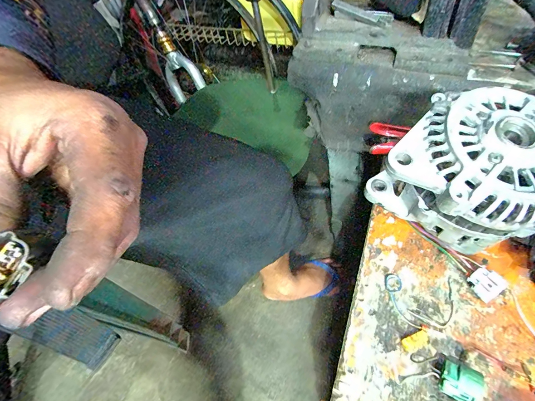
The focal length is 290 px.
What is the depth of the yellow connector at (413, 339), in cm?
26.3
